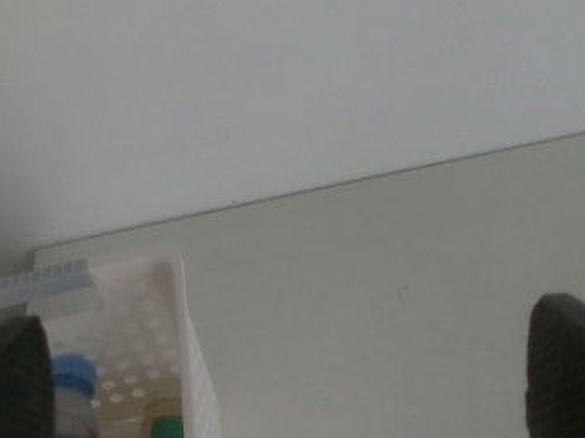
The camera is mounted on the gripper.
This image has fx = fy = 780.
Which direction and how far sideways to align the fingertips with the bottle at column 75, row 409?
Answer: It comes to 12.0 cm to the left.
Looking at this wrist-camera photo, should the end effector go up or down to be pointed right at the bottle at column 75, row 409?
Answer: Down, in the image.
Going 13 cm along the direction the fingers point: short of the bottle at column 75, row 409 still?
Answer: yes
